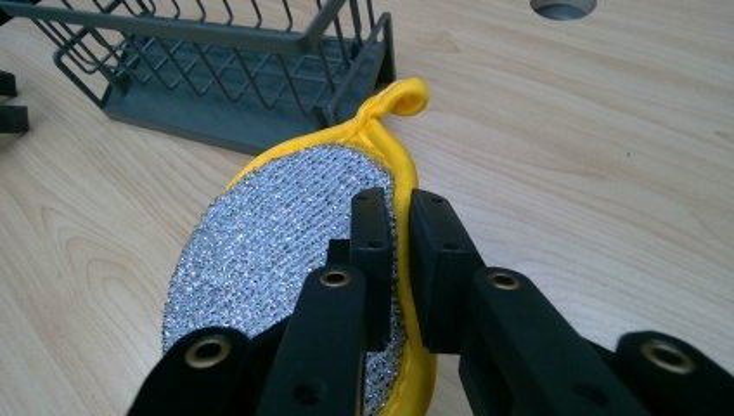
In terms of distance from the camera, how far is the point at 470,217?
0.720ft

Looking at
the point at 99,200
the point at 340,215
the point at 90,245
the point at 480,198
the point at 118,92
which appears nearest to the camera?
the point at 340,215

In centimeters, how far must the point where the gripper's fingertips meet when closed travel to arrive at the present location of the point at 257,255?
4.3

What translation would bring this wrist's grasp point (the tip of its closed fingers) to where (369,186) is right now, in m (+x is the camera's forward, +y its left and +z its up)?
(0.005, 0.008, 0.013)

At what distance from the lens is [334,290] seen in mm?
69

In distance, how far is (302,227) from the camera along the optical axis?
0.116 meters

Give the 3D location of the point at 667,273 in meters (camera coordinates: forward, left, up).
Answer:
(0.186, -0.150, -0.033)

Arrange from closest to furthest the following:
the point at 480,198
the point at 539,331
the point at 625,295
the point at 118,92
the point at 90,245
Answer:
the point at 539,331
the point at 625,295
the point at 480,198
the point at 90,245
the point at 118,92

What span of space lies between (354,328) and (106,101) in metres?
0.348

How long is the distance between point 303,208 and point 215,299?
38 mm

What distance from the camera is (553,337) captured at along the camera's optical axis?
2.27 inches

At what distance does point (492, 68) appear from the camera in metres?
0.279

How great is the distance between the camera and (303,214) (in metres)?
0.118

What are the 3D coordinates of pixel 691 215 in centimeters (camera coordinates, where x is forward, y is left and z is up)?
(19.9, -17.3, -0.4)

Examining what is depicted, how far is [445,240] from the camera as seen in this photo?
81 mm

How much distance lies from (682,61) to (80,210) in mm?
437

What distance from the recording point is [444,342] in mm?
82

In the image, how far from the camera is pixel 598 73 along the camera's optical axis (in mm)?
260

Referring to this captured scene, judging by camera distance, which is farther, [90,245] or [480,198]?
[90,245]

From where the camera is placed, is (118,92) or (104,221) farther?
(118,92)

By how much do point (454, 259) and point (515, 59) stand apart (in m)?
0.254

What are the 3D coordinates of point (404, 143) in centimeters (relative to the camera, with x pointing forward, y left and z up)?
(25.5, -2.6, 4.4)

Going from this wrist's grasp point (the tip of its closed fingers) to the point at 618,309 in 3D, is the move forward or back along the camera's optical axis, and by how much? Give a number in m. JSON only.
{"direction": "forward", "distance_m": 0.070}

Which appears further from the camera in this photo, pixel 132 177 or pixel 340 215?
pixel 132 177

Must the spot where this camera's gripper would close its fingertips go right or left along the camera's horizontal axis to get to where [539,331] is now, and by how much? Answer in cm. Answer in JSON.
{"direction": "right", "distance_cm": 1.8}

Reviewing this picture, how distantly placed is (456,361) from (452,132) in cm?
14.4
